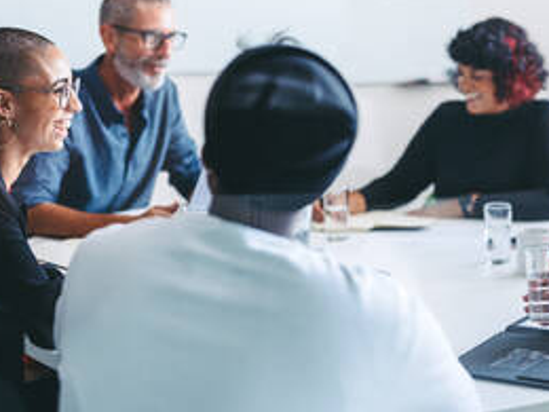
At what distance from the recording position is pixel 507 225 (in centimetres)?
234

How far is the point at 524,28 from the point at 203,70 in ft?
5.55

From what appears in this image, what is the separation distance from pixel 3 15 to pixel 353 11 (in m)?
0.94

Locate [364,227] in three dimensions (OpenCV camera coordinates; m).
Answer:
(0.21, 0.05, 2.64)

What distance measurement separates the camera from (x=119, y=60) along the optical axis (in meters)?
1.80

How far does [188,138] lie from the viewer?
1.58 m

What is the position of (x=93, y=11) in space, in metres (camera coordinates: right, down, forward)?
(-0.26, -0.29, 1.75)

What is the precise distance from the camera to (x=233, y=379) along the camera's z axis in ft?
3.89

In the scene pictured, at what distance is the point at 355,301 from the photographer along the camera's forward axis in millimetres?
1141

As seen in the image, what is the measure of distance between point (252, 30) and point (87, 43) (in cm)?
31

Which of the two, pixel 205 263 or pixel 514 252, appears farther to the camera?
pixel 514 252

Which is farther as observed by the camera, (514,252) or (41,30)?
(514,252)

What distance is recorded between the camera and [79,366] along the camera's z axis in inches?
49.7

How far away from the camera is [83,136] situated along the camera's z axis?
1.85 m

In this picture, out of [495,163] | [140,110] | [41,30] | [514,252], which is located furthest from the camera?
[495,163]

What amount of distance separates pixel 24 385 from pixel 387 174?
1.13 metres

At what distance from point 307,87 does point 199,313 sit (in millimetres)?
253

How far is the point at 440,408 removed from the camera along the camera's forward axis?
1242 millimetres

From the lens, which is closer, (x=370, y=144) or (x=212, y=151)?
(x=212, y=151)

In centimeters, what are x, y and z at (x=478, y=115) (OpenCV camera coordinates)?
(54, -24, 302)

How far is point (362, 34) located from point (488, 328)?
91cm

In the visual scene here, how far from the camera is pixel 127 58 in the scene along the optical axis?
1837mm

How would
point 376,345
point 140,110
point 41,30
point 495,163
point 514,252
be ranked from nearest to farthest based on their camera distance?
point 376,345
point 41,30
point 140,110
point 514,252
point 495,163
